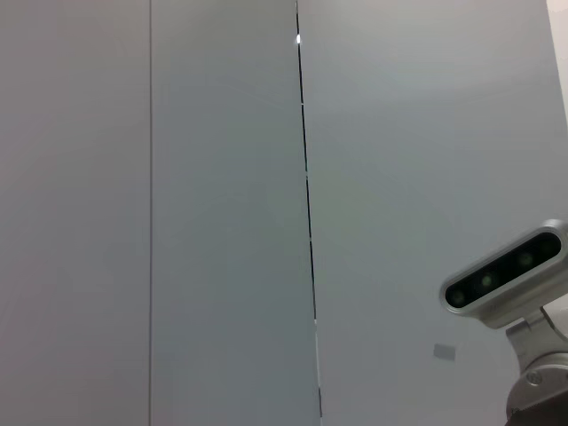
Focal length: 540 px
Input: From where this photo was taken, how far away is the spot at pixel x=102, y=218 in inches?
Output: 20.3 inches
Input: How do the spot at pixel x=170, y=297 and the wall panels at x=223, y=214 compare, which is closer to the camera?
Output: the spot at pixel x=170, y=297
Input: Can you estimate how far the wall panels at x=223, y=214 is from the spot at pixel x=141, y=366 in inches?
Output: 8.6 inches
